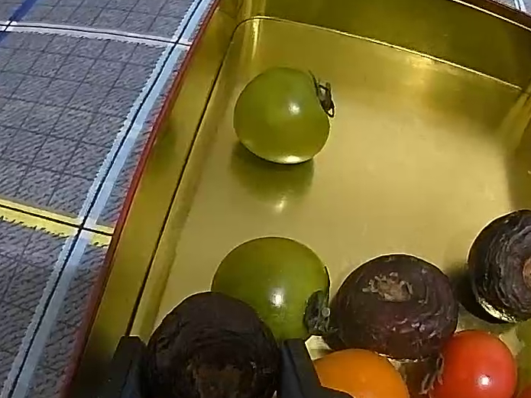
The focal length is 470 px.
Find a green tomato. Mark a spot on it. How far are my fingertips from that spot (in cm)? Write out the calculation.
Where the fingertips would meet: at (207, 351), depth ≈ 13.1 cm
Green tomato: at (276, 276), depth ≈ 12.8 cm
Forward = object depth - fingertip depth = 12.8 - 13.1 = -0.3 cm
Right of the fingertips ≈ 1.9 cm
Down from the fingertips ≈ -2.2 cm
Total distance = sqrt(forward^2 + right^2 + down^2) = sqrt((-0.3)^2 + 1.9^2 + (-2.2)^2) = 2.9 cm
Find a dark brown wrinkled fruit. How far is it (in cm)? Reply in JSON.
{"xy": [514, 254], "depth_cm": 13.7}
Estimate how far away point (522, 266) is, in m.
0.137
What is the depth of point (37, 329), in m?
0.156
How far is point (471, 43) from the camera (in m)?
0.200
